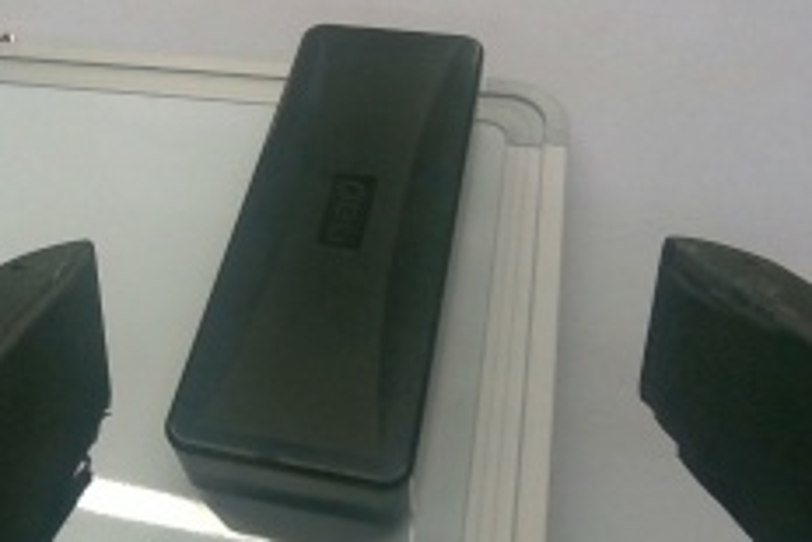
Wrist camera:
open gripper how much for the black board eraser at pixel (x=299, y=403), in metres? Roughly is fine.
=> 0.05 m
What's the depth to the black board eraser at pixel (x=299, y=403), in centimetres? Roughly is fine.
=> 15 cm
